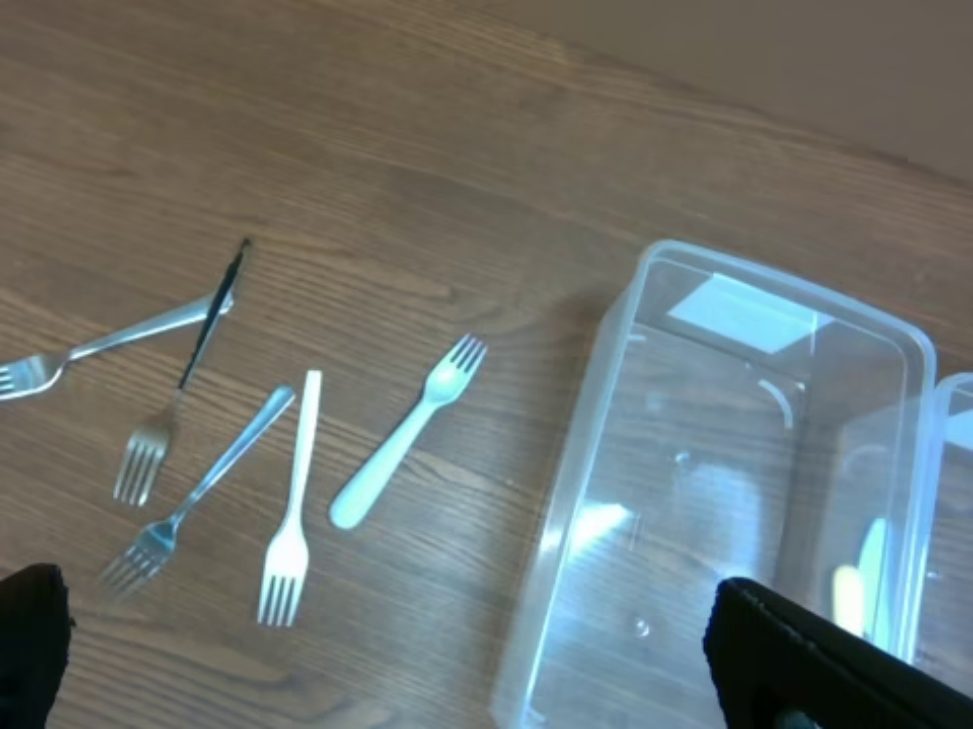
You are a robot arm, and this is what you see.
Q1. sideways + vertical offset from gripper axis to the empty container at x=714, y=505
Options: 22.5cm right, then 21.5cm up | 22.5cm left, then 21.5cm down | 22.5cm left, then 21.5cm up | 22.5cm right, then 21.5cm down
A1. 22.5cm right, then 21.5cm down

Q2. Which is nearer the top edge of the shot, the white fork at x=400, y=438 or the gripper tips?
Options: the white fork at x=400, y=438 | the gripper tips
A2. the white fork at x=400, y=438

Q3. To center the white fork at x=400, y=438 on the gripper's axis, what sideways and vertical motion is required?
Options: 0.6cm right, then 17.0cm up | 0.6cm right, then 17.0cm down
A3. 0.6cm right, then 17.0cm down

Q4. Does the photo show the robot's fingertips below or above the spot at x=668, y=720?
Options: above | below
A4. above

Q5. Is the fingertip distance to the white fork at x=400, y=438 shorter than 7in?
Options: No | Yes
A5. No

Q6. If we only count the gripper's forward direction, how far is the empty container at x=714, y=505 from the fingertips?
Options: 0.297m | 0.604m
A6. 0.297m

